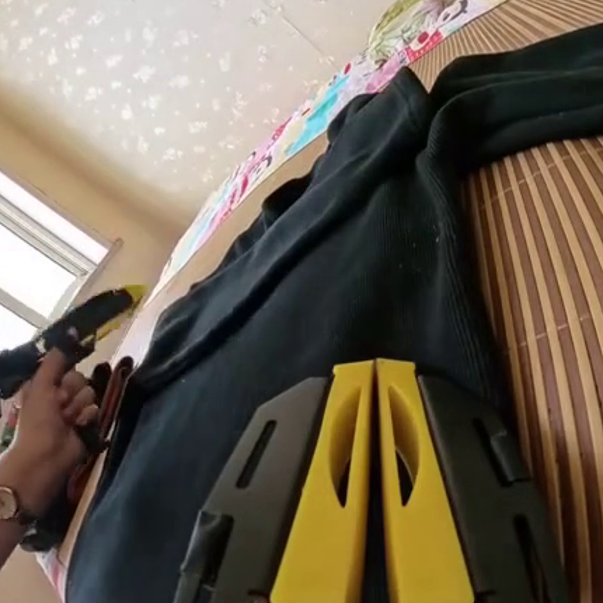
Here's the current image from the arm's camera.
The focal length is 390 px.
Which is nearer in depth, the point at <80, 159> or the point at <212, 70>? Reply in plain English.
It looks like the point at <212, 70> is nearer.
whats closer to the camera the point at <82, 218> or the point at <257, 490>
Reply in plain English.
That would be the point at <257, 490>.
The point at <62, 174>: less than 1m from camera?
no
